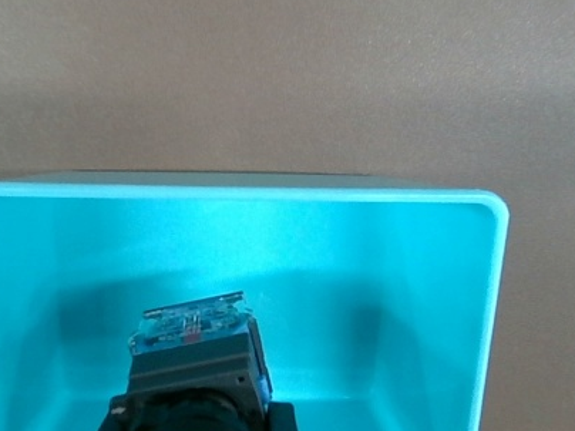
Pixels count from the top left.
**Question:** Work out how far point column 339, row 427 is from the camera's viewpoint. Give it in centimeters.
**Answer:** ~21.4 cm

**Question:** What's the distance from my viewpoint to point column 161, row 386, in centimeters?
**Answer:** ~13.4 cm

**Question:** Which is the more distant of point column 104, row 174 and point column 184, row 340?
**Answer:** Point column 104, row 174

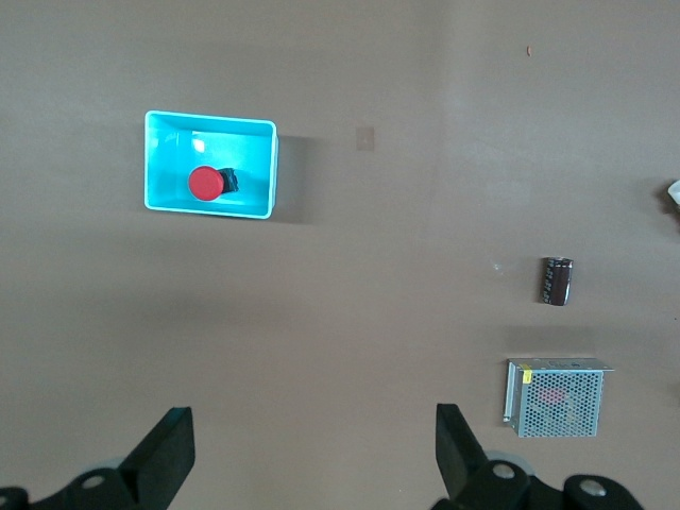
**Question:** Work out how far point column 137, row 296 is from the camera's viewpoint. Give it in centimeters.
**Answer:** ~55.9 cm

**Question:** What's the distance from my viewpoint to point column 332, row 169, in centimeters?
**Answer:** ~53.4 cm

